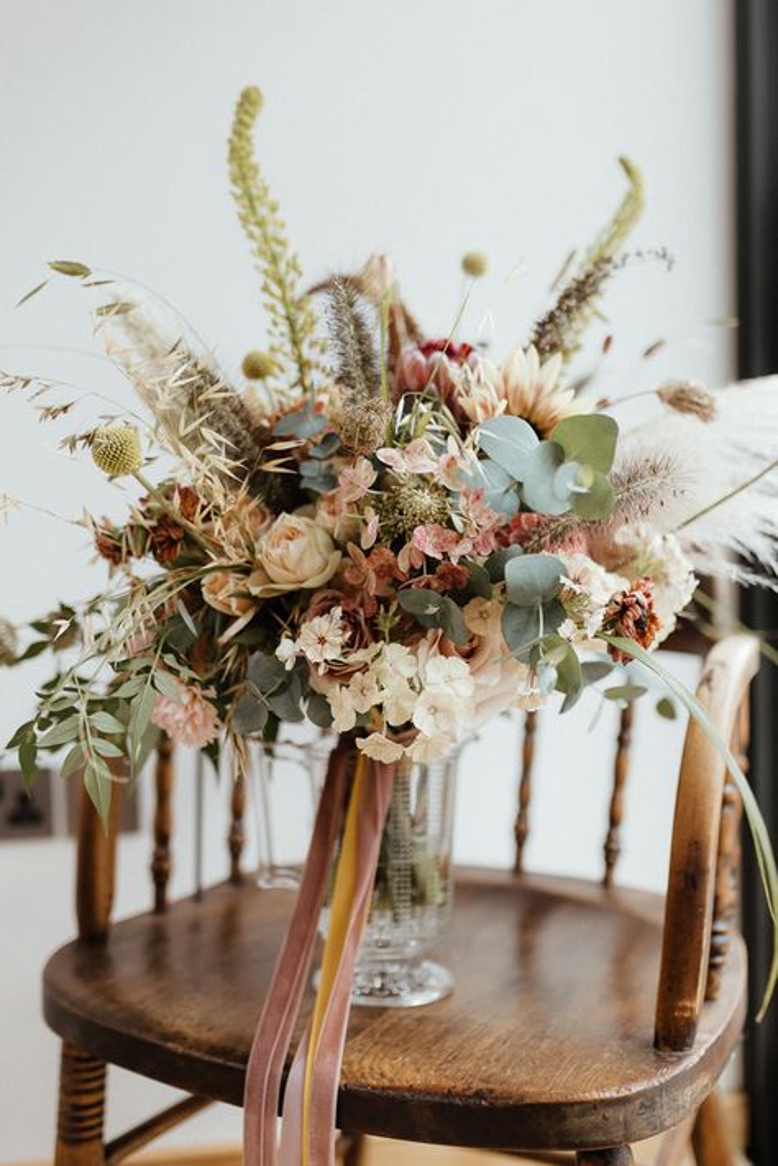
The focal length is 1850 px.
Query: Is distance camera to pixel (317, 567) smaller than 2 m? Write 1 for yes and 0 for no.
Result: 1
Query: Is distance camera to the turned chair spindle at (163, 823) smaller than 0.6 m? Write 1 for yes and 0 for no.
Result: 0
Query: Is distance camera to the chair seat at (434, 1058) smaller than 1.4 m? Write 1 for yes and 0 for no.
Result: 1
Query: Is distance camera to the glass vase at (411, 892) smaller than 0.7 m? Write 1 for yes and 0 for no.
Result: 0
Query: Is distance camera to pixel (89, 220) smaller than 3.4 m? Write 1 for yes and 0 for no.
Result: 1
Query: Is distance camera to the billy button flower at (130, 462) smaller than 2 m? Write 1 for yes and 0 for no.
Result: 1
